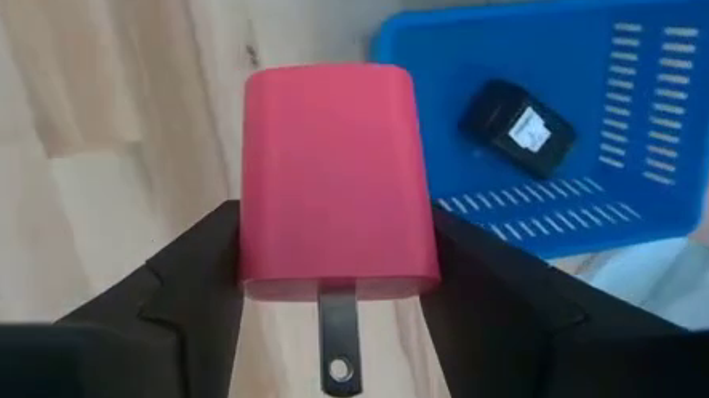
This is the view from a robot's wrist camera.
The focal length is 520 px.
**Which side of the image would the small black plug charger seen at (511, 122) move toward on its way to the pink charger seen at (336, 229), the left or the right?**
Left

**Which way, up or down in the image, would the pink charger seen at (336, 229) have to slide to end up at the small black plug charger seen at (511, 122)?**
Up

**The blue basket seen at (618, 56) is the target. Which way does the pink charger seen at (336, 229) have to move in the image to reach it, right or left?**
Right

